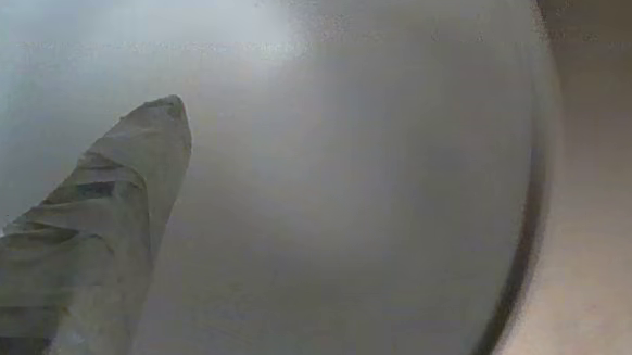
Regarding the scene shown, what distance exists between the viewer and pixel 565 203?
0.143 m

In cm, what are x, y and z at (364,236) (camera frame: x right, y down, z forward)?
(1.0, 1.2, 14.6)

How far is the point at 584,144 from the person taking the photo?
0.142m

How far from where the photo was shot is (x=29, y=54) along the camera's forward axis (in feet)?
0.471

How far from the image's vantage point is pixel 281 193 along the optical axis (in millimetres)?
155

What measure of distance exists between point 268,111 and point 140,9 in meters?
0.033

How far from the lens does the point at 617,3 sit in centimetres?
14.0

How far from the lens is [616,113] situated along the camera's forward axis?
0.139 metres

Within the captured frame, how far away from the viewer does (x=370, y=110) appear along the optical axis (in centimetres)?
14.6

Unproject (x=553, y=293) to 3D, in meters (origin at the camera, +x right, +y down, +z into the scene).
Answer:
(0.049, 0.024, 0.142)

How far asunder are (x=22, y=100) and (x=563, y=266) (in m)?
0.114

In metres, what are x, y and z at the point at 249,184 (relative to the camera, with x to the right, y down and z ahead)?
(-0.014, 0.001, 0.159)

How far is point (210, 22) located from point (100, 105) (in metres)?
0.029

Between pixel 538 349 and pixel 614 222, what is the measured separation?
3.1cm

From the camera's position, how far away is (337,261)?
148 mm

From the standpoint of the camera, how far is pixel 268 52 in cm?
15.3
